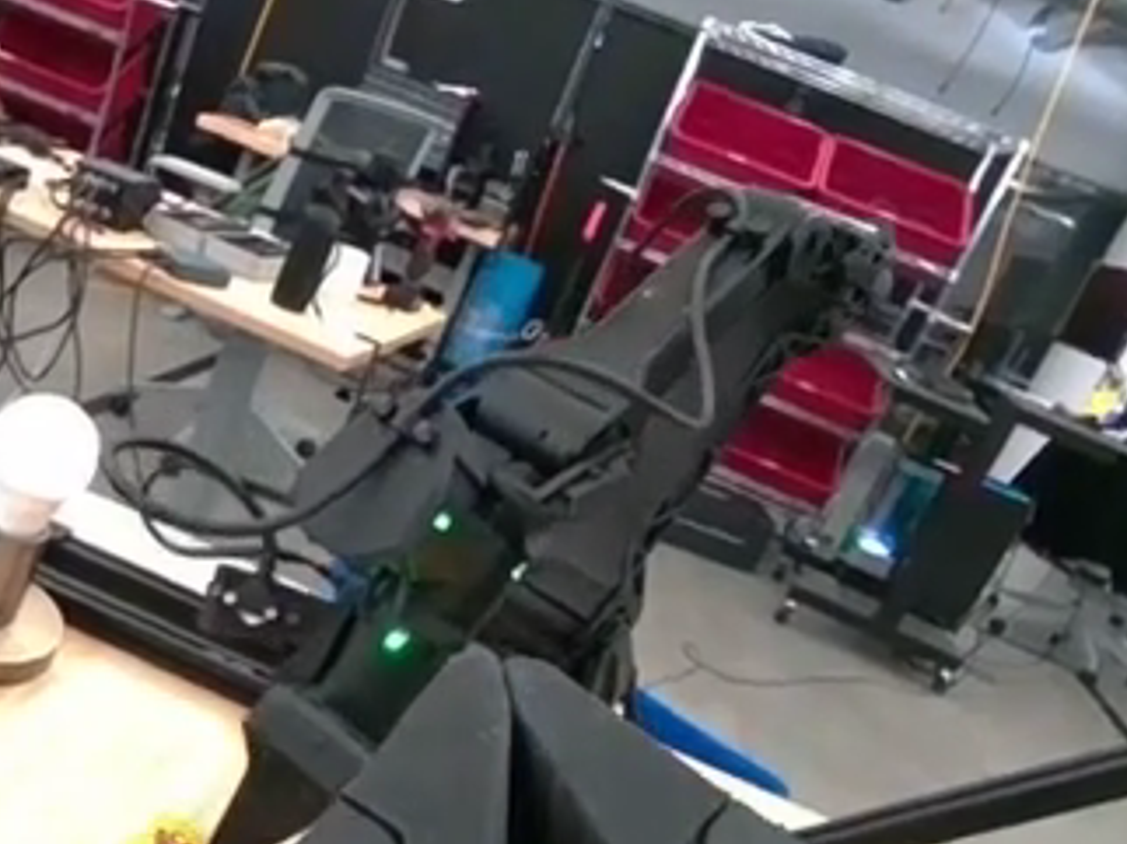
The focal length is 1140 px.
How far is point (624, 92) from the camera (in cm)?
425.2
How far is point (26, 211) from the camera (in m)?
1.911
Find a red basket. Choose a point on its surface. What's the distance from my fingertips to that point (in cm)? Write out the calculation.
Where the fingertips would meet: pixel (506, 720), depth ~ 11.0 cm
Red basket: pixel (754, 145), depth ~ 392.2 cm
Forward = object depth - fingertip depth = 392.2 - 11.0 = 381.2 cm
Right of the fingertips ~ 121.5 cm
Down from the fingertips ~ -132.5 cm
Total distance = sqrt(forward**2 + right**2 + down**2) = sqrt(381.2**2 + 121.5**2 + (-132.5)**2) = 421.5 cm
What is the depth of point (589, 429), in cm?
50.9
